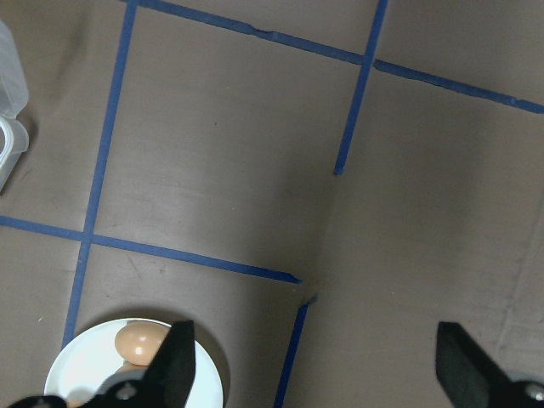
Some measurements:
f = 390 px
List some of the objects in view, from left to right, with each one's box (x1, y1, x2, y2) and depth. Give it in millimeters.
- white plate: [44, 318, 223, 408]; 414 mm
- brown egg: [115, 321, 169, 366]; 380 mm

